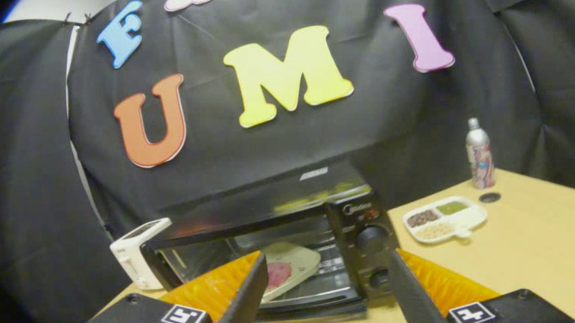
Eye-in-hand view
i need the depth for the spot at pixel (213, 102)
Give it in cm. Tell me briefly. -> About 68.7 centimeters.
In this image, which is closer: the spot at pixel (366, 217) or the spot at pixel (263, 115)? Answer in a sentence. -> It looks like the spot at pixel (366, 217) is nearer.
For this image, is the spot at pixel (220, 309) less than 4 centimeters away from the camera? (yes/no) -> no
Does the gap between the lens and the spot at pixel (521, 197) exceed 70 centimeters? (yes/no) -> no
how far away is the spot at pixel (213, 102) from the spot at pixel (284, 125)
Give it in cm. Tell me briefly. -> Around 23.0 centimeters.
Next, the distance between the spot at pixel (427, 102) and the spot at pixel (263, 115). Give it in cm. Tell me briefly. -> approx 48.6 centimeters
What depth would a depth sensor at the camera report for the spot at pixel (284, 125)? Give it in cm. Answer in a sentence. -> It's about 67.1 centimeters away.
Now find how far the spot at pixel (366, 217) is from the spot at pixel (220, 309). Give it in cm. Tell me briefly. -> Best guess: 20.1 centimeters.
